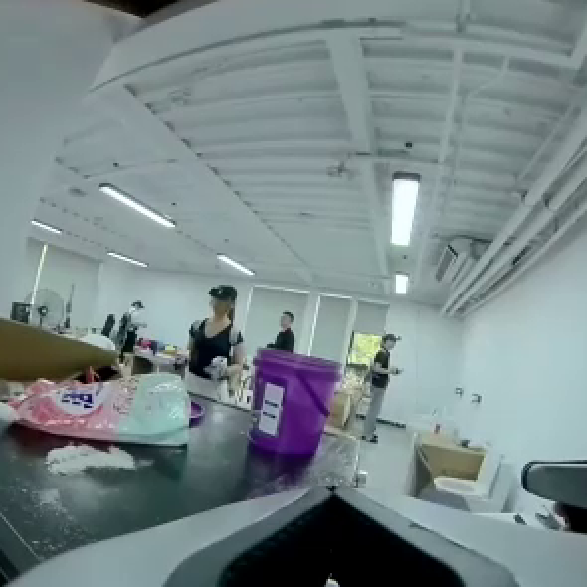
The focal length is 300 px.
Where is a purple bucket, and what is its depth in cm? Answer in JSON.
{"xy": [293, 396], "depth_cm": 47.5}
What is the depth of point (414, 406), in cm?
459.8
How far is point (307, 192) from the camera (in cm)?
294.5
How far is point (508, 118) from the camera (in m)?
1.43
